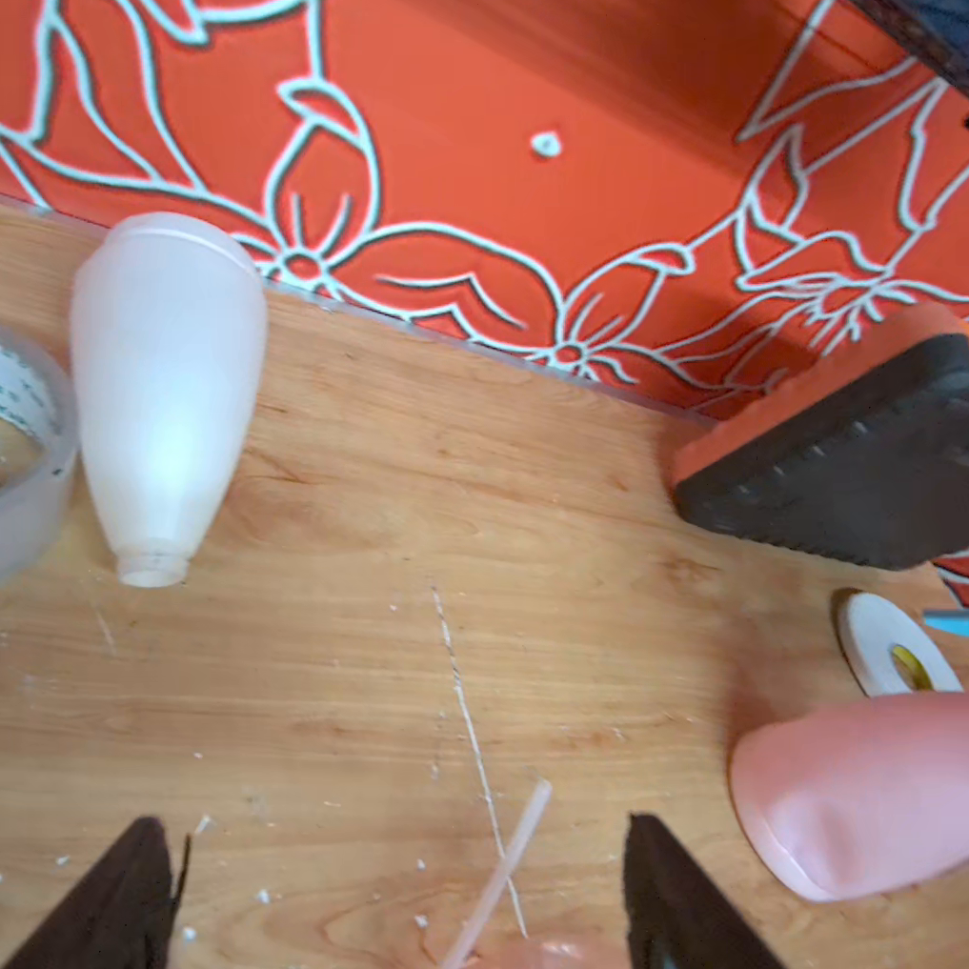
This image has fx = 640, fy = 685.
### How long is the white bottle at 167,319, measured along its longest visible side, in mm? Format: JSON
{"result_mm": 147}

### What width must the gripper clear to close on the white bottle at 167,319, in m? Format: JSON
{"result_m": 0.070}

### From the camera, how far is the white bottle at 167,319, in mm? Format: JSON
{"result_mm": 260}

